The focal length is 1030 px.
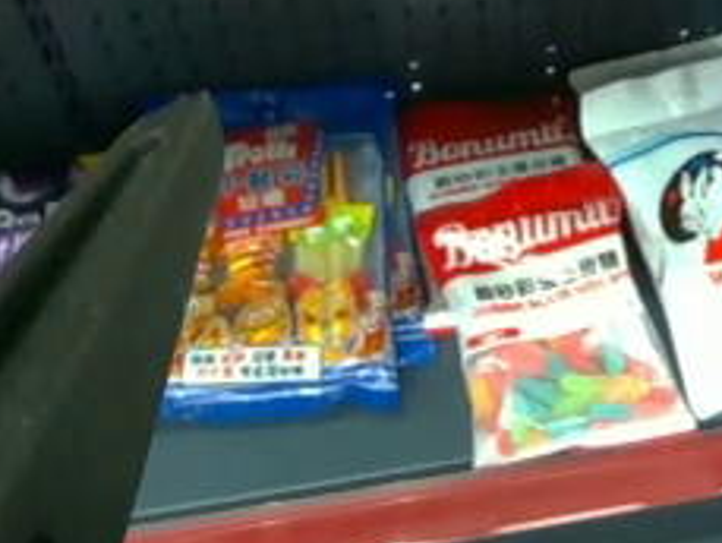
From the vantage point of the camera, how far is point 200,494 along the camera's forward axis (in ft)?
1.95

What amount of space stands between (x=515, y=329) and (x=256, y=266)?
160 mm

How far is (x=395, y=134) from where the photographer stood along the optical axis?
0.70 m

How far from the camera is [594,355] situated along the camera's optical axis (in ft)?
1.92

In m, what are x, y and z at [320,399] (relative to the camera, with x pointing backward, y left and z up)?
(-0.595, 0.021, -0.072)

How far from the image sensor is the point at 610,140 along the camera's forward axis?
0.64 metres

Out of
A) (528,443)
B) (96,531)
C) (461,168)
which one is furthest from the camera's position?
(461,168)

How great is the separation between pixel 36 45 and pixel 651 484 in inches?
18.69

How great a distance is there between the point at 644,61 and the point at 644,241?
15.3 centimetres

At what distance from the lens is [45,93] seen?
0.72 meters

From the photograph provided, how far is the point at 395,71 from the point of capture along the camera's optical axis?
2.363 ft

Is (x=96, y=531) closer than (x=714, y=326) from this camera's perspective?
Yes

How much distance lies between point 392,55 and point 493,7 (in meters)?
0.08

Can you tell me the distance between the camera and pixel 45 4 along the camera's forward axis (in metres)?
0.67

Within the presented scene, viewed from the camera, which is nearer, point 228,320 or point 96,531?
point 96,531

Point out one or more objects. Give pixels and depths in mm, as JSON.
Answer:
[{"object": "snack bags", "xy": [521, 276], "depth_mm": 601}]

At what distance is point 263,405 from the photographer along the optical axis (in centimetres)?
59.6

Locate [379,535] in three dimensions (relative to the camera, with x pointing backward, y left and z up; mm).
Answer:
(-594, -13, -148)
